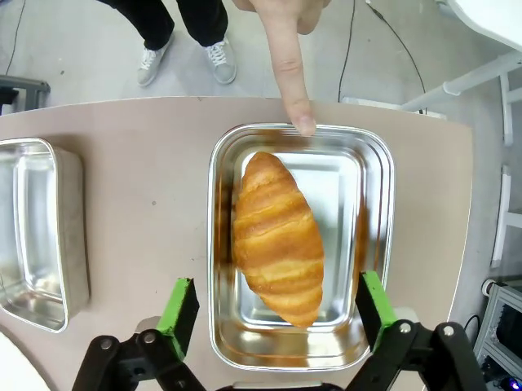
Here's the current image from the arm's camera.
> The bread near (x=276, y=237), length end to end?
12.1 centimeters.
> What's the bread near (x=276, y=237)'s width?
6.6 centimeters.
> The container near (x=223, y=270) to the bread near (x=276, y=237), how far?
5.2 centimeters.
